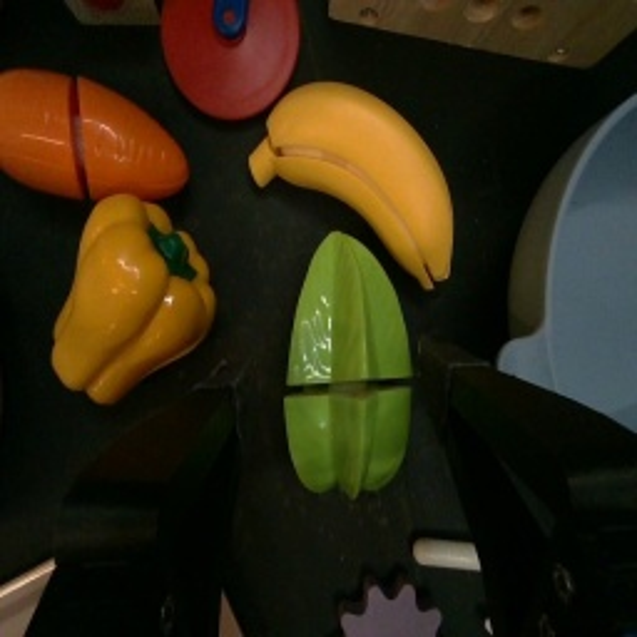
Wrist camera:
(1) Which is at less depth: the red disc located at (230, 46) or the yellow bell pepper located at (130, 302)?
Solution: The yellow bell pepper
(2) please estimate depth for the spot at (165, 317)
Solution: Around 13.1 centimeters
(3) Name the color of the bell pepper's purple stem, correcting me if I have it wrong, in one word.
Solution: Green
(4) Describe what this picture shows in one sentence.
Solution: Toy fruits and vegetables, including a banana, a yellow pepper and a green starfruit, lie on a dark surface beside a pale blue container, with dark gripper fingers reaching in from below.
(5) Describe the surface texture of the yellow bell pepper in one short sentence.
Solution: It is smooth and glossy, with rounded lobes and shiny highlights.
